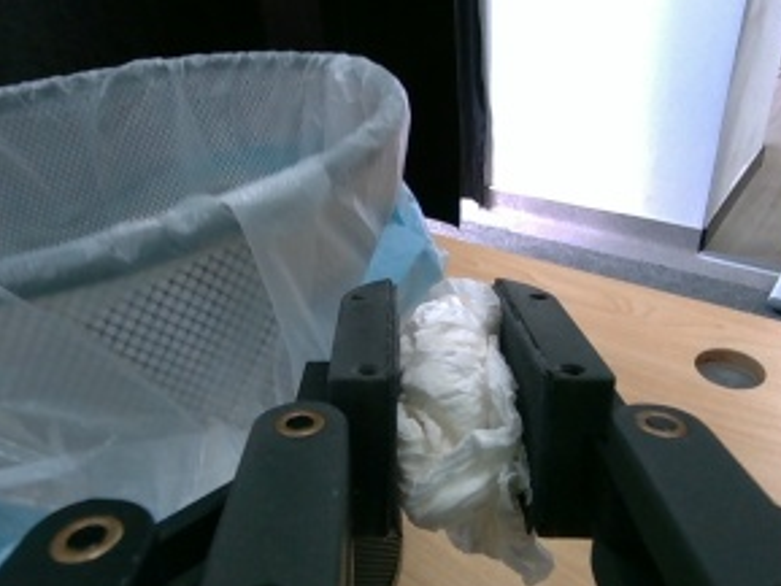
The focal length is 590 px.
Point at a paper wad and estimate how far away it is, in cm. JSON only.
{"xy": [452, 406], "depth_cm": 8.5}
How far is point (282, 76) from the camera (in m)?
0.300
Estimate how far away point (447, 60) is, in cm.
144.0
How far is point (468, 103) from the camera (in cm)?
173.2
